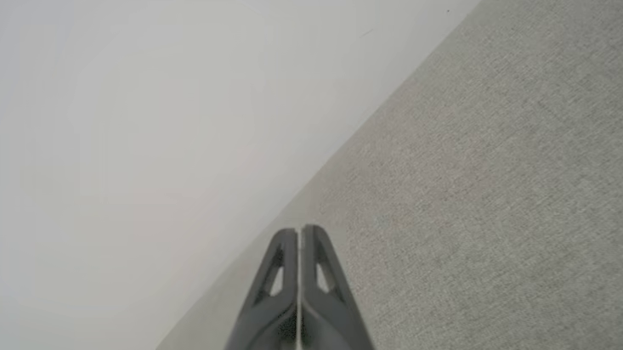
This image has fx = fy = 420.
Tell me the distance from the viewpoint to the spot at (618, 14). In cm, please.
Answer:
About 23.7 cm from the camera.
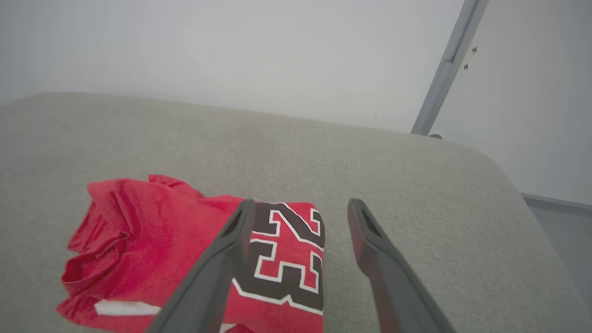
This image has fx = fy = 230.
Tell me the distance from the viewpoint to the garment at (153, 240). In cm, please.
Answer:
About 18.6 cm from the camera.
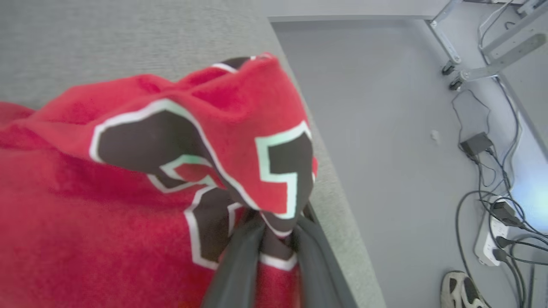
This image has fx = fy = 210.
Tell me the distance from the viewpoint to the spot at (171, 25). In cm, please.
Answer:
About 21.6 cm from the camera.
